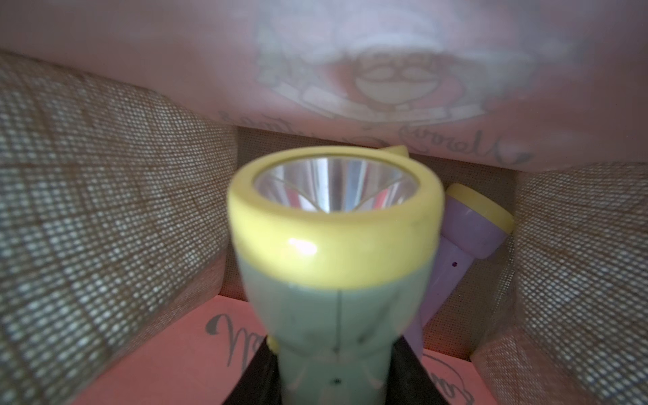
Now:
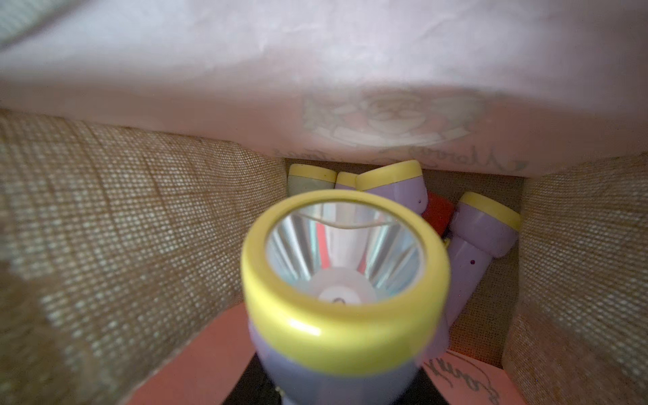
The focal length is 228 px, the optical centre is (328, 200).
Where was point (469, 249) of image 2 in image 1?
[452, 250]
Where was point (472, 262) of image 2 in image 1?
[454, 264]
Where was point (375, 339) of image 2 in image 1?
moved
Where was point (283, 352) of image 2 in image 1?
moved
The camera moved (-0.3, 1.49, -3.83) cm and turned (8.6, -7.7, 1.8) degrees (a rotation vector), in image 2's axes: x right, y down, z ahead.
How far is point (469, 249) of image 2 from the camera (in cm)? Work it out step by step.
Same point in image 1: (452, 250)
Lens distortion: small
With the camera's turn undone = (452, 250) rotated by (-8.6, 7.7, -1.8) degrees = (505, 289)
Parallax in y = 289 - 249 = 40 px
Pixels from centre = 289 - 200 = 89 px
Depth = (focal length * move down - pixels from centre * move ahead) / parallax = (228 * 1.49 - 89 * (-3.83)) / 40 = (339.72 - (-340.87)) / 40 = 680.59 / 40 = 17.0 cm
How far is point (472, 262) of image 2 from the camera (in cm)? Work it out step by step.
Same point in image 1: (454, 264)
Lens distortion: small
With the camera's turn undone = (454, 264) rotated by (-8.6, 7.7, -1.8) degrees = (510, 306)
Parallax in y = 306 - 262 = 44 px
Pixels from centre = 306 - 200 = 106 px
Depth = (focal length * move down - pixels from centre * move ahead) / parallax = (228 * 1.49 - 106 * (-3.83)) / 44 = (339.72 - (-405.98)) / 44 = 745.7 / 44 = 16.9 cm
